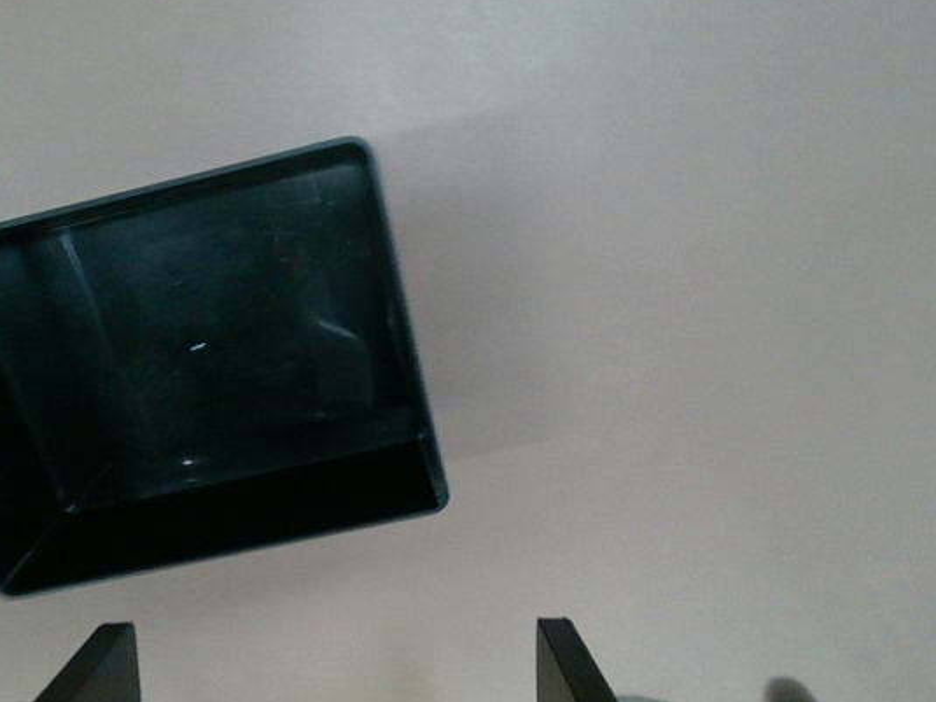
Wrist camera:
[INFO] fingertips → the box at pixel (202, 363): 37 cm.
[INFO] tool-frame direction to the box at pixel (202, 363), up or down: Up.
